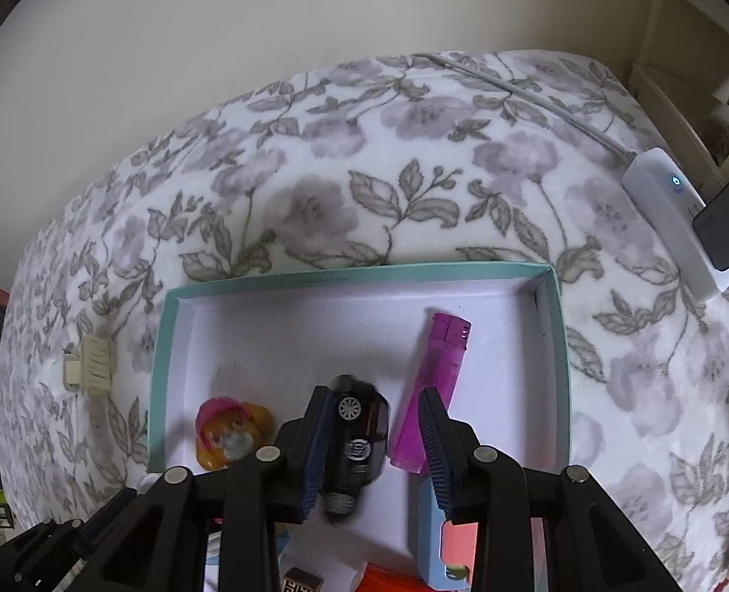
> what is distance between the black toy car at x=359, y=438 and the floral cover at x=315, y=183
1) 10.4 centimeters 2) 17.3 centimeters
2
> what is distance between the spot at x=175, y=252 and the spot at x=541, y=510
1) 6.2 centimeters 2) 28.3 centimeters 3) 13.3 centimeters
2
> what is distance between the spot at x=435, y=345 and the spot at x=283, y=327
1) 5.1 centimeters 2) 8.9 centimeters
2
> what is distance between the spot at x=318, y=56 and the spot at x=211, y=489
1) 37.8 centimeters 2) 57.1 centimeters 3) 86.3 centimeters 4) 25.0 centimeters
1
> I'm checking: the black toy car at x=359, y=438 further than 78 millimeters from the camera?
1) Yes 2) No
1
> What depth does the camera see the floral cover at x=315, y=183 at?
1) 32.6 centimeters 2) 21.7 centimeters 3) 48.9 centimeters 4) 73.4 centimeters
2
